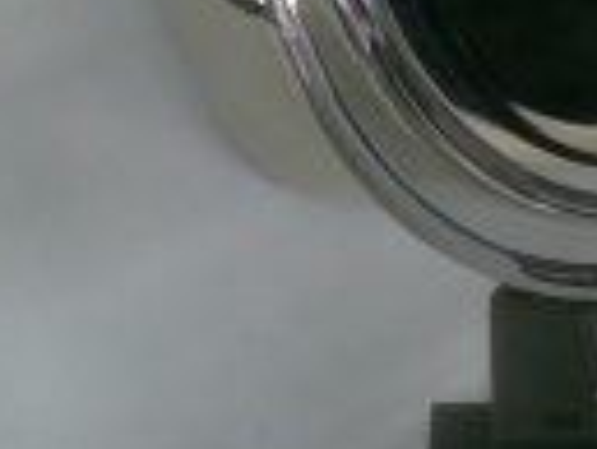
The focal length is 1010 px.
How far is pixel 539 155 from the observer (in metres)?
0.08

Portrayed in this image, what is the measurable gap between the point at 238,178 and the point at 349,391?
39 millimetres

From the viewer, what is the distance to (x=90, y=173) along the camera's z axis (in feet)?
0.53

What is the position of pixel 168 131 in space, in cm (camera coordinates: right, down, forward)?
(-1.9, -1.4, 16.4)

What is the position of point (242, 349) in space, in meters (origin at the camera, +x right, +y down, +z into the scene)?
(-0.008, 0.020, 0.162)

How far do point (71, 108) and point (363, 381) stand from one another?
0.06 meters

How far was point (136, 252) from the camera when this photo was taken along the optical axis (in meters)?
0.16

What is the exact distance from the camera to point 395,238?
170 millimetres

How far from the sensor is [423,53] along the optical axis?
0.08 m

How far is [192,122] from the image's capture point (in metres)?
0.17

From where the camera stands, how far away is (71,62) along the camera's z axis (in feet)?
0.53

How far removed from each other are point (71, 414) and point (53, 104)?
46 millimetres

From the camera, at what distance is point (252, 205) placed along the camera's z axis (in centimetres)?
16.5

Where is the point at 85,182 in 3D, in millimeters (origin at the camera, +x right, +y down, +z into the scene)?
(-31, -6, 160)

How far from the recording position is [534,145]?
3.20 inches
